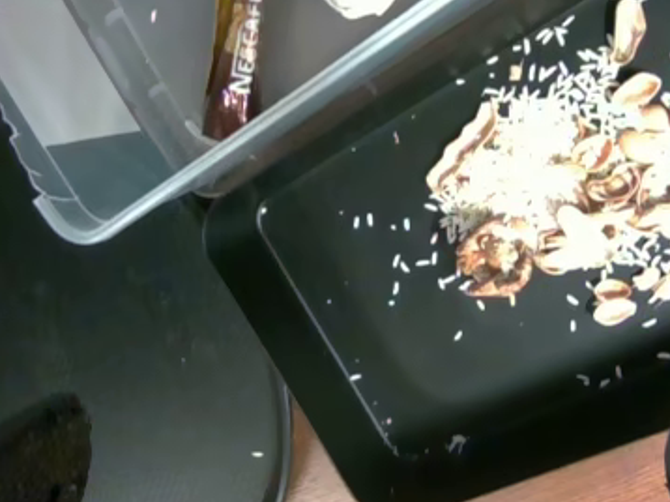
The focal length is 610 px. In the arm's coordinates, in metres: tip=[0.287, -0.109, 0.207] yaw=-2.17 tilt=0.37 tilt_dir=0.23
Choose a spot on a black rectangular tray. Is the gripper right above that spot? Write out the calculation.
Black rectangular tray: at (341, 244)
Where the gripper would land: (496, 203)
Gap right in the picture ≈ -0.082 m
Gap up in the picture ≈ -0.028 m
Picture right, in the arm's axes = (cos(yaw), sin(yaw)) = (cos(-2.17), sin(-2.17)) = (-0.564, -0.826)
Picture up, in the arm's axes = (-sin(yaw), cos(yaw)) = (0.826, -0.564)
Move = gap right × picture right + gap up × picture up = -0.082 × (-0.564, -0.826) + (-0.028) × (0.826, -0.564) = (0.023, 0.084) m
Goal = tip + move = (0.287, -0.109) + (0.023, 0.084) = (0.310, -0.025) m
Distance to move = √(0.023² + 0.084²) = 0.087 m
Lined up (within 0.02 m)? 0.087 ≥ 0.02, so no
